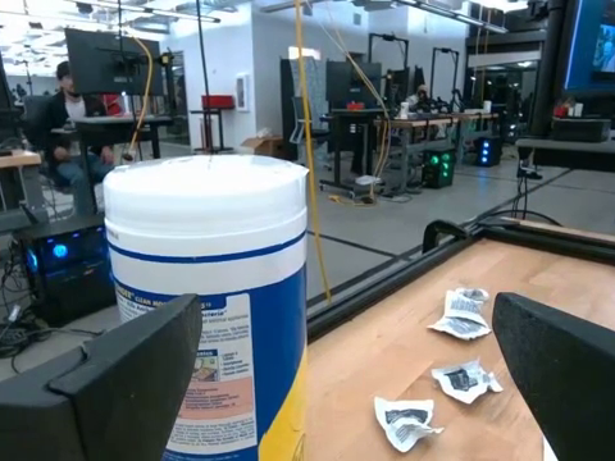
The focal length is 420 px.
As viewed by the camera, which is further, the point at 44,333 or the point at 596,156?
the point at 44,333

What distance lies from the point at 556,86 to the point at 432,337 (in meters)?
0.860

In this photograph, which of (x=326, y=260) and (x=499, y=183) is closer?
(x=326, y=260)

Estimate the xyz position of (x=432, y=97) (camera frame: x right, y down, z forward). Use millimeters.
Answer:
(1673, -1779, 5570)

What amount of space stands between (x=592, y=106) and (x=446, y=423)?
116.0cm

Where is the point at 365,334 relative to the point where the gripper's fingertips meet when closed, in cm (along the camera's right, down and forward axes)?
(5.3, 9.3, 33.9)

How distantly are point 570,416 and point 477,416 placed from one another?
0.292 metres

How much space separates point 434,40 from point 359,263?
4.198 m

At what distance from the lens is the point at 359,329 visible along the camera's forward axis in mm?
460

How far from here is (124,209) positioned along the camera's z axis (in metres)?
0.183

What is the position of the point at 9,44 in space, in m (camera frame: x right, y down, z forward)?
(-3.103, -1.941, 4.284)

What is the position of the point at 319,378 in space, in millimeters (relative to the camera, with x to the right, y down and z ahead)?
(11, 136, 380)

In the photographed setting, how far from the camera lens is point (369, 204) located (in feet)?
14.061

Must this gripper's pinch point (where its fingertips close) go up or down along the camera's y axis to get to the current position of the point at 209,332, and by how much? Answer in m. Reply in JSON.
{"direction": "down", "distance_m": 0.027}

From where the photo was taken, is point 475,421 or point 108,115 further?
point 108,115

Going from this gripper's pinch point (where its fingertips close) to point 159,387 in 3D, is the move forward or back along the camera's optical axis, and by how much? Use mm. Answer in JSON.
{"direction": "back", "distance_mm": 26}

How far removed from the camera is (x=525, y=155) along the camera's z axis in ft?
3.714

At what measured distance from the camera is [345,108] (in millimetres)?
4268

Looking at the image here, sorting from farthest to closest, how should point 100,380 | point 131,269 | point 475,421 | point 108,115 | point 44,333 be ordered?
point 108,115
point 44,333
point 475,421
point 131,269
point 100,380

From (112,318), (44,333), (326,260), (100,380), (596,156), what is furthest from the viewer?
(326,260)

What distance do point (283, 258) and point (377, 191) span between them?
4.563 m

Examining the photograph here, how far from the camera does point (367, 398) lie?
35.4cm

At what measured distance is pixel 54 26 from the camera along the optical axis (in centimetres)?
442.6

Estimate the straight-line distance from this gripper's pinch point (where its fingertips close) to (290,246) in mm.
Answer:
94

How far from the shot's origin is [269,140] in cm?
599.2

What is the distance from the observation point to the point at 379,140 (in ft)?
15.173

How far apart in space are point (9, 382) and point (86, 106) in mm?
2688
